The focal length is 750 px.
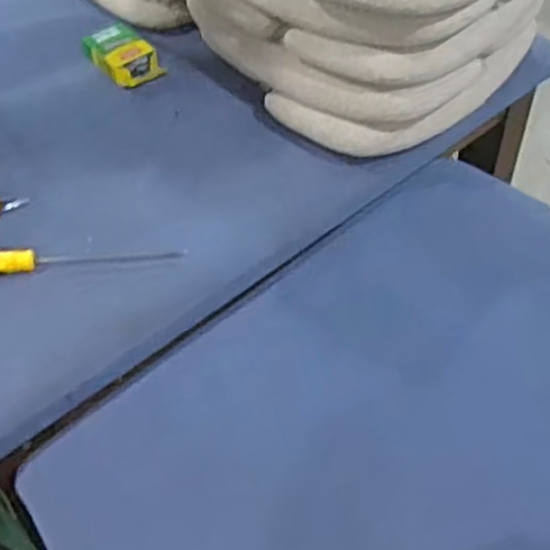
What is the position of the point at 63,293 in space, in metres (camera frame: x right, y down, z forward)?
(-0.254, 0.020, 0.909)

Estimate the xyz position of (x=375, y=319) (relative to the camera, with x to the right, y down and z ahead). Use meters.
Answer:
(0.119, 0.050, 0.910)

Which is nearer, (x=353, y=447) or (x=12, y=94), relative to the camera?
(x=353, y=447)

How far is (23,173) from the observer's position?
1041 millimetres

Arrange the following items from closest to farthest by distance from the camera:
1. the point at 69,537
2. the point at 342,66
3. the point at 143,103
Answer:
1. the point at 69,537
2. the point at 342,66
3. the point at 143,103

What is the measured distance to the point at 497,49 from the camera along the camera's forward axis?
3.424 feet

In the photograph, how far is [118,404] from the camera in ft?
2.814

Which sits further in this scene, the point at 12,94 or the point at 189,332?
the point at 12,94

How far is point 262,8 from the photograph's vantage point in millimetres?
988

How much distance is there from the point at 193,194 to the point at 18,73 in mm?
453

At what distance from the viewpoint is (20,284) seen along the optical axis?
90.7cm

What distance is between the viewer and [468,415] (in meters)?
0.881

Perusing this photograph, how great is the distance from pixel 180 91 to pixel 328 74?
0.888 feet

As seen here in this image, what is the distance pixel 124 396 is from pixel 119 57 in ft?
1.848

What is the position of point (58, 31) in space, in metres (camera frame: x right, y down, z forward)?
(-0.383, -0.428, 1.273)

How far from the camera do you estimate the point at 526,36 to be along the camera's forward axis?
1098mm

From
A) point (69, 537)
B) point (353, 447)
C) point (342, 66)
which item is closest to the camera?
point (69, 537)

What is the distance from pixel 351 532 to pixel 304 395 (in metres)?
0.147

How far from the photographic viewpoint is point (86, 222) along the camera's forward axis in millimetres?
975

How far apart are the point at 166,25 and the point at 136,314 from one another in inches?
22.93

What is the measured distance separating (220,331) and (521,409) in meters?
0.354

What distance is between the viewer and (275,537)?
80.4 centimetres

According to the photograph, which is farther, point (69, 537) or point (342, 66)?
point (342, 66)
